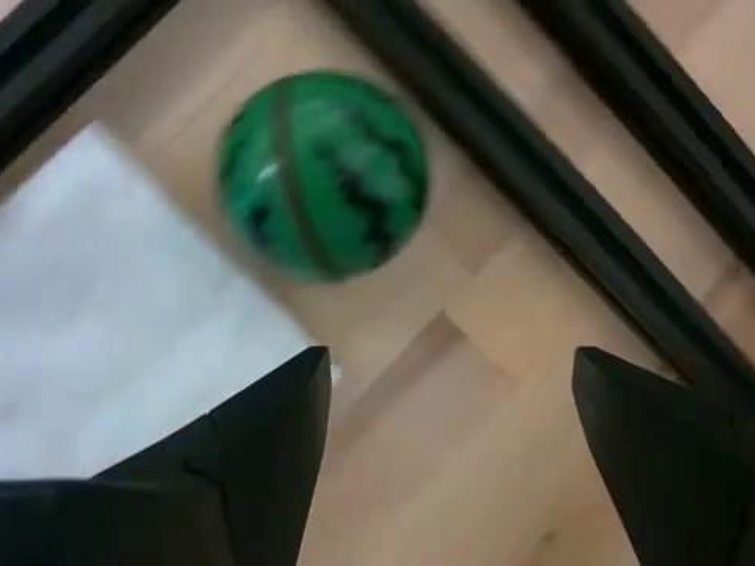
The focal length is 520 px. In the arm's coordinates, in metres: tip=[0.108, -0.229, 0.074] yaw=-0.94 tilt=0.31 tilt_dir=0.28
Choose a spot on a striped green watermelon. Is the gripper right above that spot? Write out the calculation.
Striped green watermelon: at (323, 156)
Going straight down, the gripper lands at: (420, 316)
Error right in the picture ~ -0.032 m
Error up in the picture ~ 0.049 m
Picture right, in the arm's axes = (cos(yaw), sin(yaw)) = (cos(-0.94), sin(-0.94)) = (0.590, -0.808)
Picture up, in the arm's axes = (-sin(yaw), cos(yaw)) = (0.808, 0.590)
Move = error right * picture right + error up * picture up = -0.032 * (0.590, -0.808) + 0.049 * (0.808, 0.590) = (0.021, 0.055) m
Goal = tip + move = (0.108, -0.229) + (0.021, 0.055) = (0.129, -0.174) m
Distance to move = sqrt(0.021**2 + 0.055**2) = 0.059 m
Lined up (within 0.02 m)? 0.059 >= 0.02, so no
